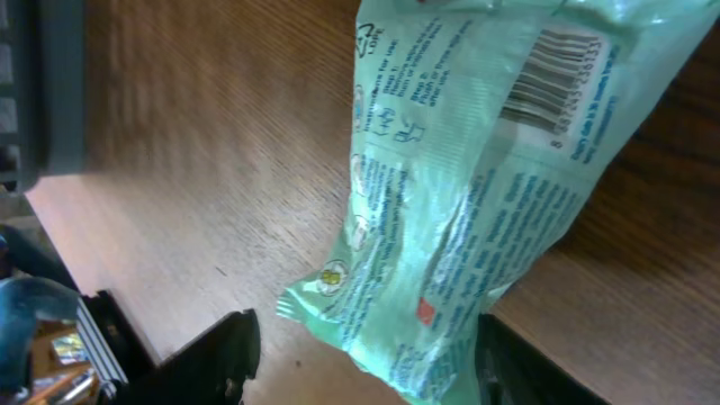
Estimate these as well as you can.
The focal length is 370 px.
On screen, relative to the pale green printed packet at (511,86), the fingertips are lower.
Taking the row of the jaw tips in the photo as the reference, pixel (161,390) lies below it.
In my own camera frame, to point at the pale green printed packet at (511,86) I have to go up.
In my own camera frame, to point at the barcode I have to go up.
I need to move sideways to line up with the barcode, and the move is 3.8 centimeters right.
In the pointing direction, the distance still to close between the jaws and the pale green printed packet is 0.6 centimeters.
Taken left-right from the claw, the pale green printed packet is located 3.2 centimeters right.
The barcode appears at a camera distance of 7.3 centimeters.
